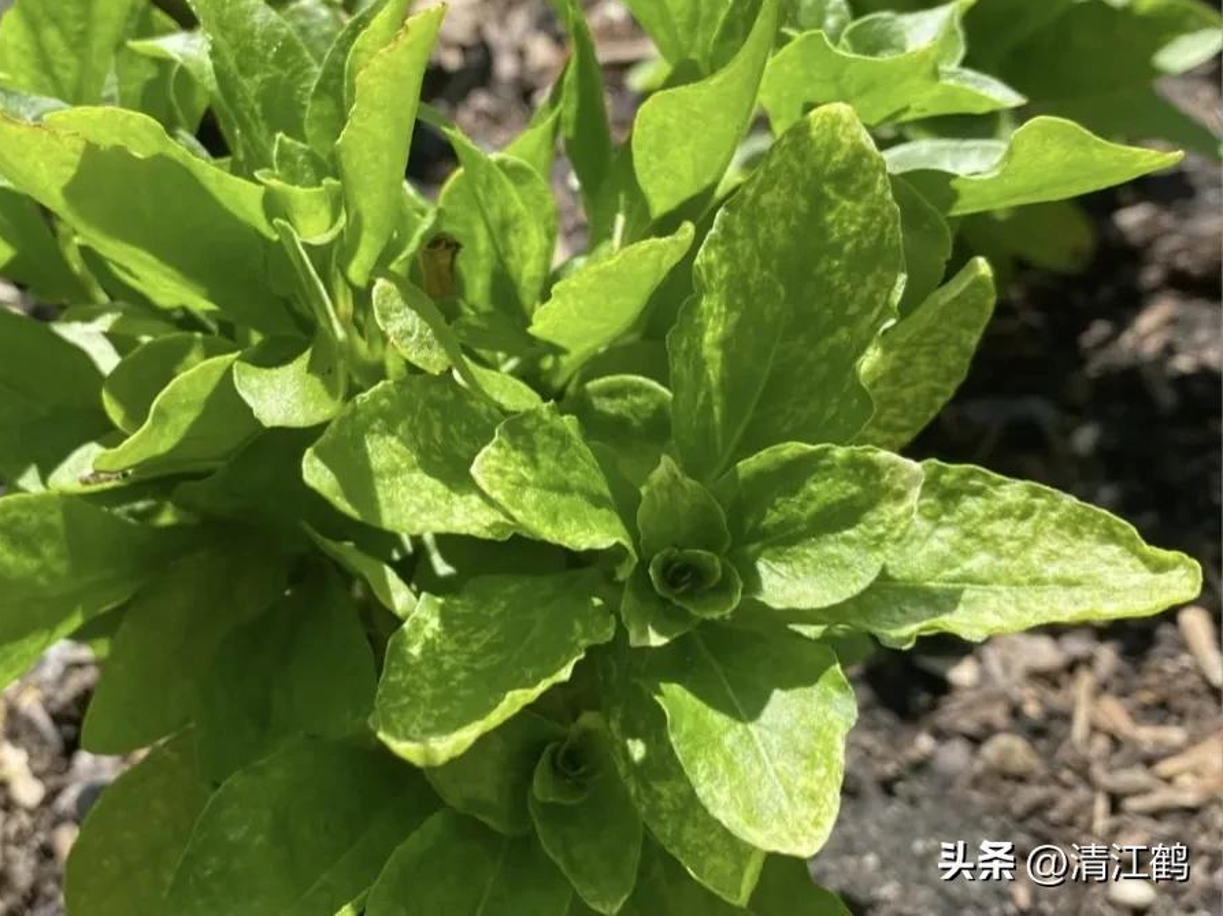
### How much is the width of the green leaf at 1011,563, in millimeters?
21 mm

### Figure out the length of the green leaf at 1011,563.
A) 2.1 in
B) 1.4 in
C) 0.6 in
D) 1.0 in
A) 2.1 in

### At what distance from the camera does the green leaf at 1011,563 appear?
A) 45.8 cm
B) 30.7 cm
B) 30.7 cm

